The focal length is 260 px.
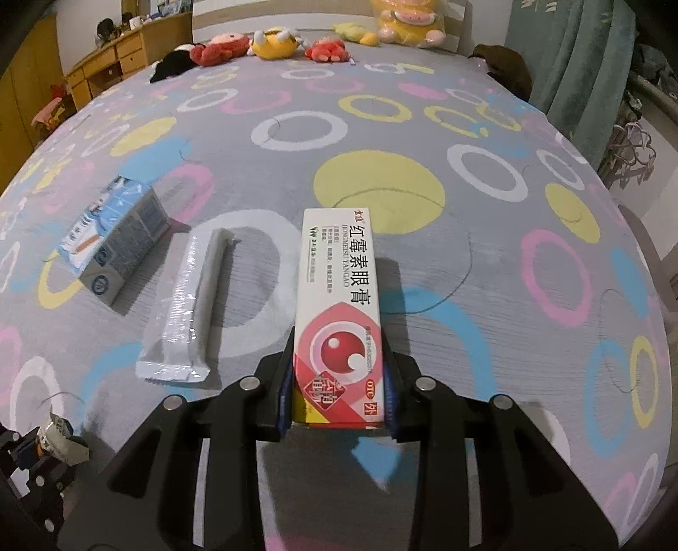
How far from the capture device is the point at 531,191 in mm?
231

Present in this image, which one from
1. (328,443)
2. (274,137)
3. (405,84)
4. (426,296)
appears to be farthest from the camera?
(405,84)

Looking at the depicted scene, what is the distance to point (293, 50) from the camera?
0.519m

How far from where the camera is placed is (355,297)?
102mm

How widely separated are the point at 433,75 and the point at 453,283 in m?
0.674

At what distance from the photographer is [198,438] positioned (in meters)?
0.064

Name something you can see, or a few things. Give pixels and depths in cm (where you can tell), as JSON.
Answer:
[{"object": "white sachet", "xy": [186, 313], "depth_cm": 12.2}, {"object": "bedspread", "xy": [466, 263], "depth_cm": 16.7}, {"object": "ointment box", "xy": [339, 305], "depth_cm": 10.0}, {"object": "snack wrapper", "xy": [63, 441]}, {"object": "tissue pack", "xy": [114, 241]}]

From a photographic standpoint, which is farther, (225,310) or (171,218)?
(171,218)

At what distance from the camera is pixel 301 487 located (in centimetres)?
9.0

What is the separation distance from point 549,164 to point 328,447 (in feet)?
1.521

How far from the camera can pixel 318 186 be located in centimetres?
20.1

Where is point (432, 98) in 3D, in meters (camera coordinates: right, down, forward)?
(0.169, -0.313, 0.373)

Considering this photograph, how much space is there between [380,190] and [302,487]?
0.206m

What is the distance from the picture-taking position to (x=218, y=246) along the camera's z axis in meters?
0.150

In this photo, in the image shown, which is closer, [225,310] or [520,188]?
[225,310]

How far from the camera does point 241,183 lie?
7.86 inches

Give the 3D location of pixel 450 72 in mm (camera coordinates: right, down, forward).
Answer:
(359, -641, 594)

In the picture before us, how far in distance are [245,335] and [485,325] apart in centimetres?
14.1
